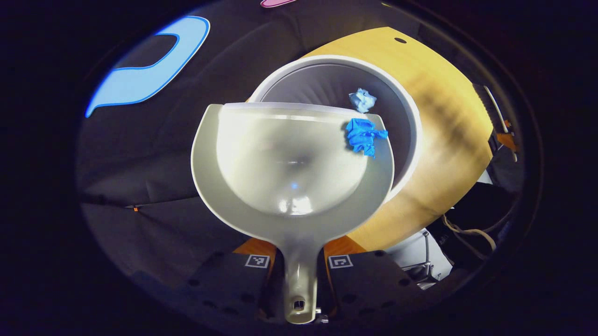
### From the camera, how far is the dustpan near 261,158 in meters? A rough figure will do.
0.15 metres

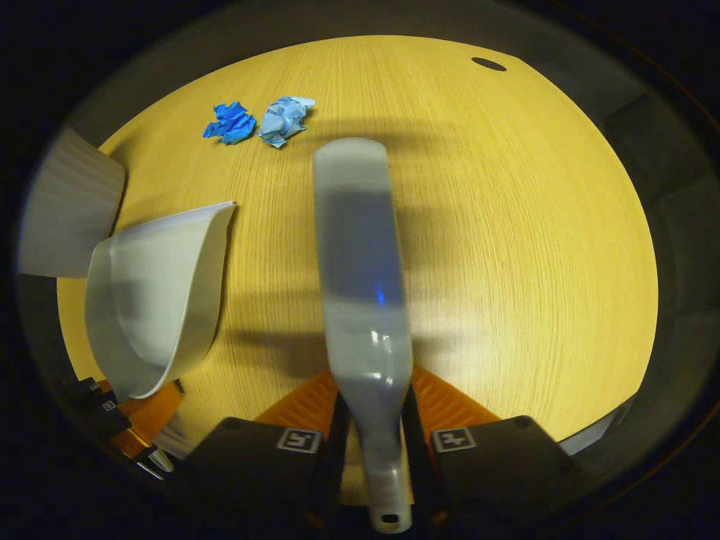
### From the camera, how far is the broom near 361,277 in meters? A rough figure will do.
0.10 metres

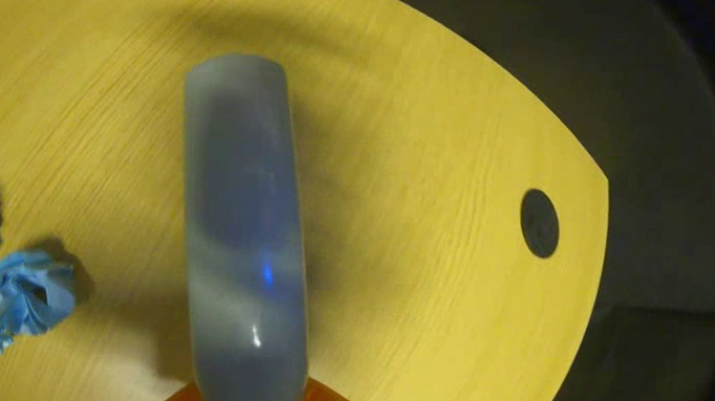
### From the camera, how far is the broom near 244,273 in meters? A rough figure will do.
0.08 metres

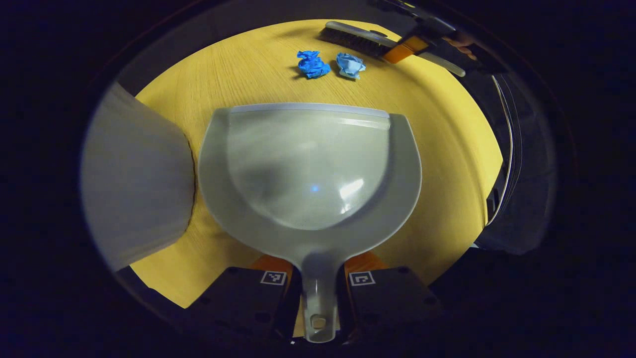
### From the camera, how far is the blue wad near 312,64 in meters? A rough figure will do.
0.16 metres

